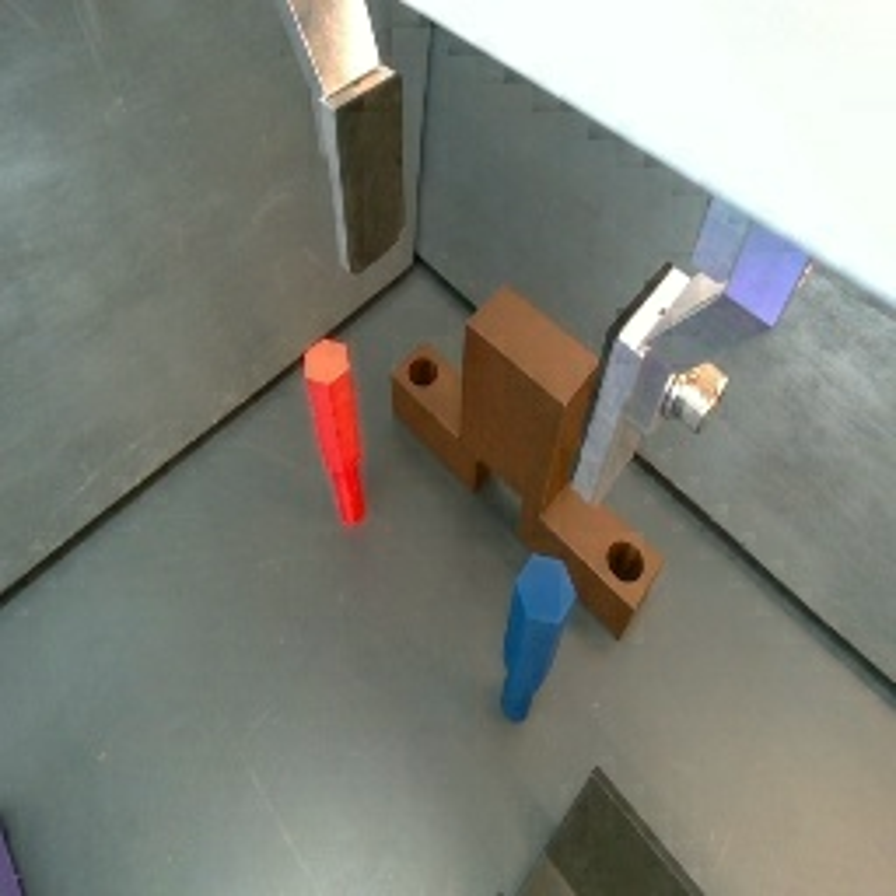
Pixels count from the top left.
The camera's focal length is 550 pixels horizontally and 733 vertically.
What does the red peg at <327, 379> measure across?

about 2.3 cm

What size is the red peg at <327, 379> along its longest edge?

about 9.8 cm

